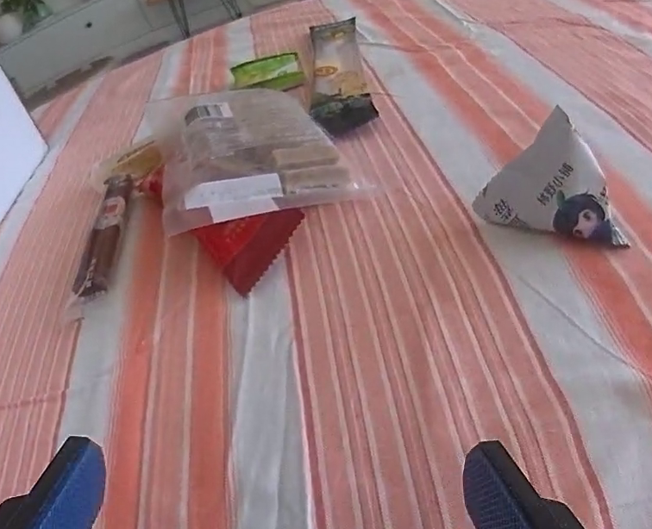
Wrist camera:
What margin of depth does the spot at (317, 207) have over the table at (544, 379)? In centimetres, please. Number only. Answer: 10.2
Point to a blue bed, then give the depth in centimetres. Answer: no blue bed in this image
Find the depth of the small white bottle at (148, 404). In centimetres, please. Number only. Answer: not visible
Determine whether the spot at (586, 269) is positioned at a distance of less than 39 cm from the camera. Answer: yes
